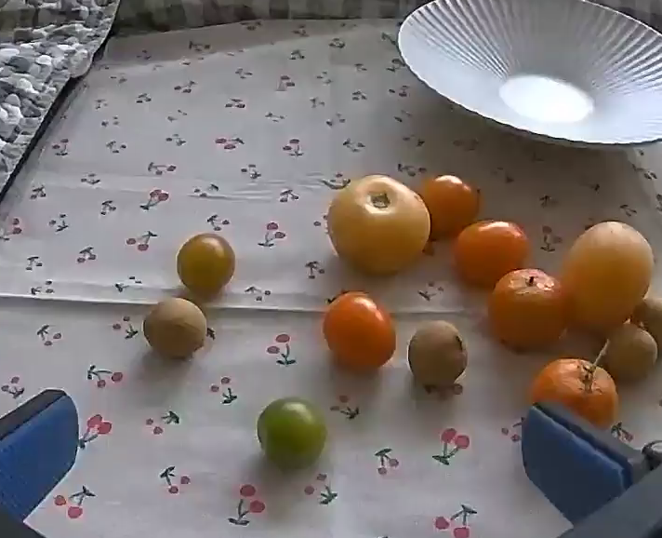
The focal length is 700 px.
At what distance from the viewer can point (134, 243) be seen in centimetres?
36.7

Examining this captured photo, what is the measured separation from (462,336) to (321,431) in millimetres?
91

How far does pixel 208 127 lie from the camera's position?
0.445 meters

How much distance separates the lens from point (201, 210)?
386mm

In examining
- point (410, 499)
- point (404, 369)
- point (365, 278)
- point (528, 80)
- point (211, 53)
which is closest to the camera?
point (410, 499)

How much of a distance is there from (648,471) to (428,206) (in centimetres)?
27.6

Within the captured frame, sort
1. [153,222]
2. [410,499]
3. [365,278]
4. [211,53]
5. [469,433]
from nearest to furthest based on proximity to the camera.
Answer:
1. [410,499]
2. [469,433]
3. [365,278]
4. [153,222]
5. [211,53]

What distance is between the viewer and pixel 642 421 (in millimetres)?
287

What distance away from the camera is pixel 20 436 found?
11.0 cm

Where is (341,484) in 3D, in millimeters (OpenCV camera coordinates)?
(5, 86, 269)

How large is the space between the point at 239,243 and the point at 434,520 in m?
0.181

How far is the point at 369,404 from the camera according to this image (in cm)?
29.7

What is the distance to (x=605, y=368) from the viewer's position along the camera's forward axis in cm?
30.3

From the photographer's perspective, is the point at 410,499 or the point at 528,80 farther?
the point at 528,80

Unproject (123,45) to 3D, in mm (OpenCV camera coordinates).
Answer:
(-167, -181, 524)

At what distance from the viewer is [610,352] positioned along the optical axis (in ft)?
0.977

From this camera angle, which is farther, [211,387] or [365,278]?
[365,278]

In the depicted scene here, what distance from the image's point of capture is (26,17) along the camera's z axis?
481 mm

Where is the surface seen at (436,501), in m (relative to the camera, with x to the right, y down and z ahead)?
(0.042, 0.092, 0.264)

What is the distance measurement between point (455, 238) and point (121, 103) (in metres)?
0.254

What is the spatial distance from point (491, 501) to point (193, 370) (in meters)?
0.143

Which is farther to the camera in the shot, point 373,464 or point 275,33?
point 275,33

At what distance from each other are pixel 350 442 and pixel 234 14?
389 millimetres
